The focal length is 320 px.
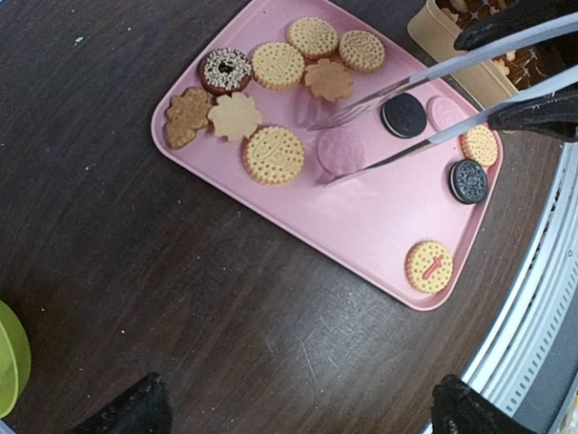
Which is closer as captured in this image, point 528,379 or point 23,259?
point 23,259

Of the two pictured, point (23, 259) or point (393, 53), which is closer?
point (23, 259)

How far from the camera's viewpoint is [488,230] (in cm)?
29.9

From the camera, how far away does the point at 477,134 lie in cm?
29.2

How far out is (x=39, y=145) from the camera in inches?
9.07

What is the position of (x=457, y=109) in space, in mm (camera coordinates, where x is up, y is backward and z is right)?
(116, -296, 177)

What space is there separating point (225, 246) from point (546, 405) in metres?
0.479

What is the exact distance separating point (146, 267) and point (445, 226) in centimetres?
27.2

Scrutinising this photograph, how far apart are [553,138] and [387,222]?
0.316m

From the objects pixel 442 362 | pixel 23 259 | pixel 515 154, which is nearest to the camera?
pixel 23 259

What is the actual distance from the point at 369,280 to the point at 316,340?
0.067 m

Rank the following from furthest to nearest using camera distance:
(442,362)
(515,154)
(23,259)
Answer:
(515,154)
(442,362)
(23,259)

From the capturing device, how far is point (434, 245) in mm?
273

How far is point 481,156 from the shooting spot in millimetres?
290

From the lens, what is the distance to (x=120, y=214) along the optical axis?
24.0 centimetres

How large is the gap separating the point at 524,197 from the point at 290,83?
29.9 centimetres

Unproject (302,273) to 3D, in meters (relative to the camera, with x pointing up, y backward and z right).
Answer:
(-0.046, -0.260, 0.011)

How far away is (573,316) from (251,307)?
0.444 meters

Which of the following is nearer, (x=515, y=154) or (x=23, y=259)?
(x=23, y=259)

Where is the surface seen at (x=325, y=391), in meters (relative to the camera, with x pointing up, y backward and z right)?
(-0.154, -0.253, 0.032)

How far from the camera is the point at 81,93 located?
241 millimetres

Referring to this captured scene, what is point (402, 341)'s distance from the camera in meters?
0.270

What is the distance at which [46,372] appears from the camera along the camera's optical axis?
21.1 centimetres
